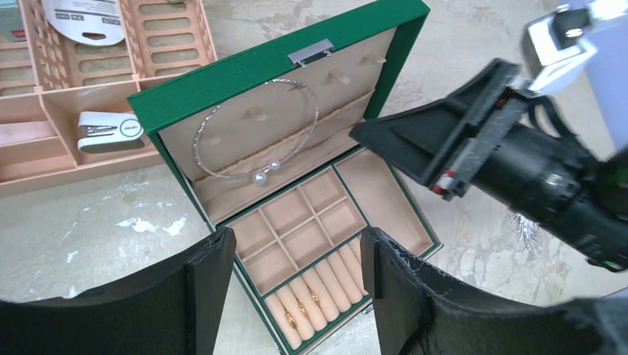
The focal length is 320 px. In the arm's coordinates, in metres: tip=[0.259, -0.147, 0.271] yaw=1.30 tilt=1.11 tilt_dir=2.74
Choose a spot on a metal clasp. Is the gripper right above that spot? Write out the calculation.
Metal clasp: pixel (317, 51)
Where the gripper would land: (261, 251)
Error right in the picture ≈ 0.014 m
Error up in the picture ≈ 0.121 m
Picture right, in the arm's axes = (cos(yaw), sin(yaw)) = (cos(1.30), sin(1.30)) = (0.267, 0.964)
Picture up, in the arm's axes = (-sin(yaw), cos(yaw)) = (-0.964, 0.267)
Move = error right × picture right + error up × picture up = 0.014 × (0.267, 0.964) + 0.121 × (-0.964, 0.267) = (-0.113, 0.046) m
Target = tip + move = (0.259, -0.147) + (-0.113, 0.046) = (0.146, -0.101) m
Length of the move = √((-0.113)² + 0.046²) = 0.122 m
Lined up (within 0.02 m)? 0.122 ≥ 0.02, so no
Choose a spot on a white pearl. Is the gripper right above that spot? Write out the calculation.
White pearl: pixel (273, 164)
Where the gripper would land: (261, 251)
Error right in the picture ≈ 0.005 m
Error up in the picture ≈ 0.087 m
Picture right, in the arm's axes = (cos(yaw), sin(yaw)) = (cos(1.30), sin(1.30)) = (0.267, 0.964)
Picture up, in the arm's axes = (-sin(yaw), cos(yaw)) = (-0.964, 0.267)
Move = error right × picture right + error up × picture up = 0.005 × (0.267, 0.964) + 0.087 × (-0.964, 0.267) = (-0.083, 0.028) m
Target = tip + move = (0.259, -0.147) + (-0.083, 0.028) = (0.176, -0.119) m
Length of the move = √((-0.083)² + 0.028²) = 0.088 m
Lined up (within 0.02 m)? 0.088 ≥ 0.02, so no
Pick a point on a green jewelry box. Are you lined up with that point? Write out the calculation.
Green jewelry box: pixel (297, 217)
Where the gripper would land: (261, 251)
Error right in the picture ≈ 0.040 m
Error up in the picture ≈ 0.039 m
Picture right, in the arm's axes = (cos(yaw), sin(yaw)) = (cos(1.30), sin(1.30)) = (0.267, 0.964)
Picture up, in the arm's axes = (-sin(yaw), cos(yaw)) = (-0.964, 0.267)
Move = error right × picture right + error up × picture up = 0.040 × (0.267, 0.964) + 0.039 × (-0.964, 0.267) = (-0.027, 0.049) m
Target = tip + move = (0.259, -0.147) + (-0.027, 0.049) = (0.232, -0.098) m
Length of the move = √((-0.027)² + 0.049²) = 0.056 m
Lined up (within 0.02 m)? 0.056 ≥ 0.02, so no
